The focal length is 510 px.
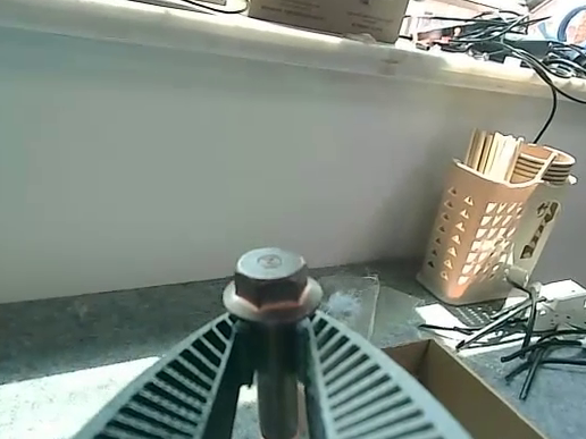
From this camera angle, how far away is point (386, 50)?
505 mm

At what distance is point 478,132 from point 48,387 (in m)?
0.510

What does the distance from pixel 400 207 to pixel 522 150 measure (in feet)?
0.506

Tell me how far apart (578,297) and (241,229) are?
0.386m

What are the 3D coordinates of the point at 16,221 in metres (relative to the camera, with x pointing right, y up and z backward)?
(-0.237, -0.002, -0.435)

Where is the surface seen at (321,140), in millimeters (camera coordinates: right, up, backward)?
(31, 85, -554)

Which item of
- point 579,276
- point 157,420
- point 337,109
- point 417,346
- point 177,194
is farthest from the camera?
point 579,276

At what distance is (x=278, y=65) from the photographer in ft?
1.612

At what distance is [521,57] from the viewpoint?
645 millimetres

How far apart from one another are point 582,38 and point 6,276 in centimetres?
84.9

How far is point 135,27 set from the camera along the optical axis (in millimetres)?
383

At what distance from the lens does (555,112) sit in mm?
702

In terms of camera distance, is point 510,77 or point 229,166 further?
point 510,77

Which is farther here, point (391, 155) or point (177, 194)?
point (391, 155)

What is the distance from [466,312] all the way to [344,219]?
177 mm

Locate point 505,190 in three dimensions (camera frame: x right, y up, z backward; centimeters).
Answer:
(22.5, 3.1, -55.0)

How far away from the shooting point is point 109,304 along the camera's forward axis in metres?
0.485

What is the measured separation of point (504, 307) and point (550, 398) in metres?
0.119

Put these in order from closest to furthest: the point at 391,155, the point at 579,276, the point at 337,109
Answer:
the point at 337,109, the point at 391,155, the point at 579,276

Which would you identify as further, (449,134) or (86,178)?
(449,134)

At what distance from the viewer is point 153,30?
38.9 centimetres

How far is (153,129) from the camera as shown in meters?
0.460

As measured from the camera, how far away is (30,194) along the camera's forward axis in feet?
1.413
